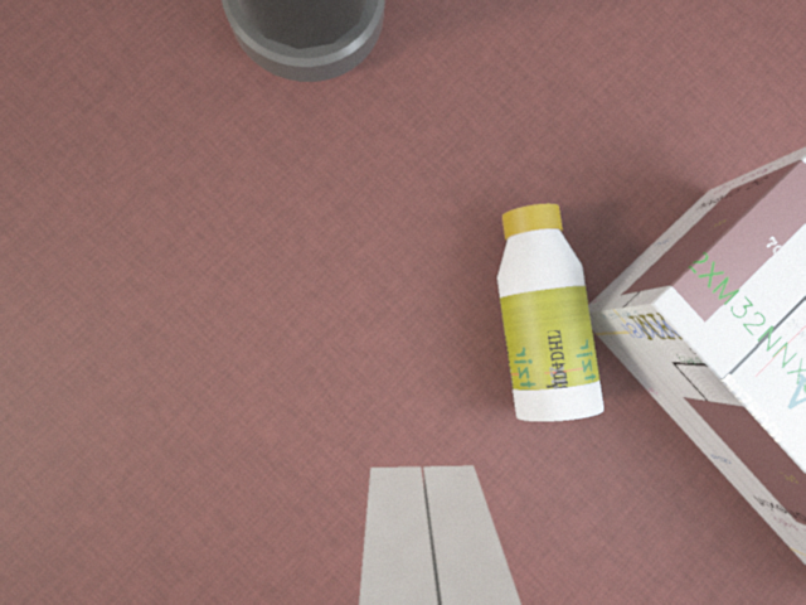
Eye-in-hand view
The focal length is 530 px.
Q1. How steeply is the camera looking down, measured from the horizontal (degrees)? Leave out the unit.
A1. 84

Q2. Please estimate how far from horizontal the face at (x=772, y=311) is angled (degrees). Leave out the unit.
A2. 0

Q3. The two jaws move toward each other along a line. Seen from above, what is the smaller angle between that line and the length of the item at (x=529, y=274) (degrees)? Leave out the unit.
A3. 84

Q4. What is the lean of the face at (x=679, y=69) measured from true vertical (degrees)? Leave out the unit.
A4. 90

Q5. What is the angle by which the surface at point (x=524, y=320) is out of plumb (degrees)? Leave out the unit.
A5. 42

